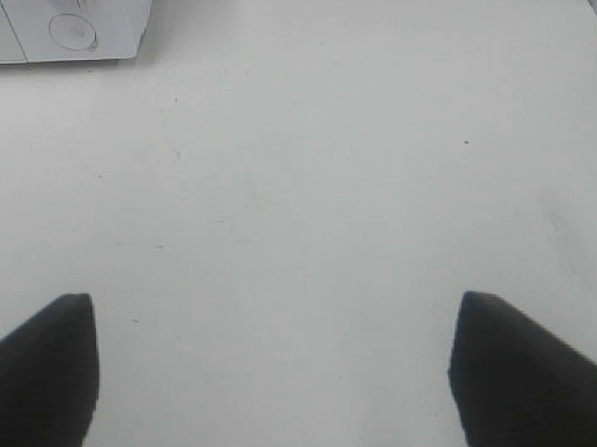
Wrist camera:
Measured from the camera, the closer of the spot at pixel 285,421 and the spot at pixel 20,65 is the spot at pixel 285,421.
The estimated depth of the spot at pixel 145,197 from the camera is 44.2 cm.
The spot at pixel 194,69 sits 52.3 cm from the camera.
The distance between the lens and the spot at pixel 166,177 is 45.2 cm.
